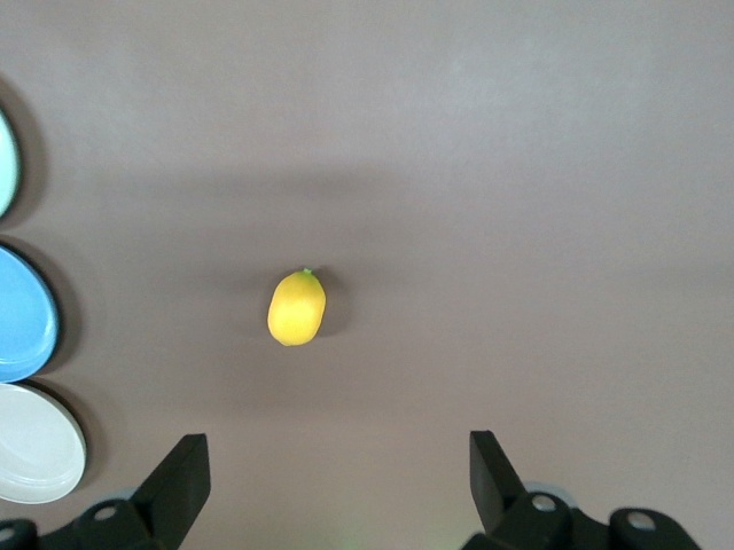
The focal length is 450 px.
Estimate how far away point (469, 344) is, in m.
0.54
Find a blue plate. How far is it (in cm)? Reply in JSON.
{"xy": [29, 315], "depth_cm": 55.9}
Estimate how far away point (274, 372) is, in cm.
57.5
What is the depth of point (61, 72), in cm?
48.1
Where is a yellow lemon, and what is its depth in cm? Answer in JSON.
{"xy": [299, 297], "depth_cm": 47.8}
